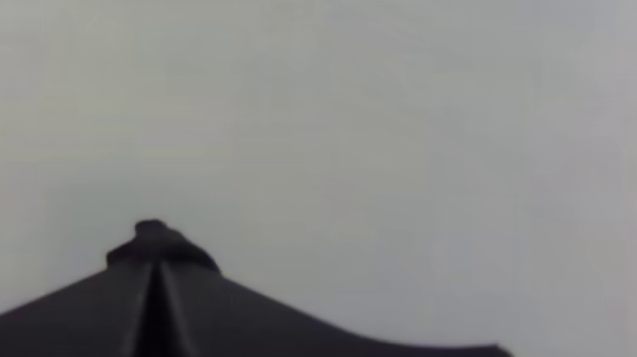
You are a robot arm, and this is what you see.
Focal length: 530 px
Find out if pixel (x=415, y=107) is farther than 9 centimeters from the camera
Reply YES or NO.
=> YES.
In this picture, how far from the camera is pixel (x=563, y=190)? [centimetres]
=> 20.6 centimeters.
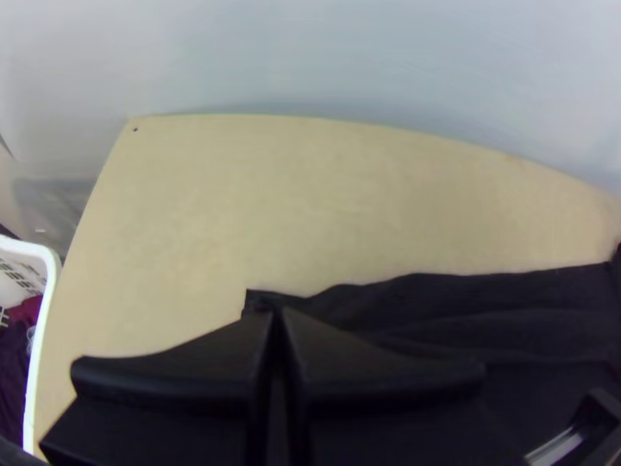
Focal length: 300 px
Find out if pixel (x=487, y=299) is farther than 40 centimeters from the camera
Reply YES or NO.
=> NO.
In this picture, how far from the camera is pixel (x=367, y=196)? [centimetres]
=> 32.4 centimeters.
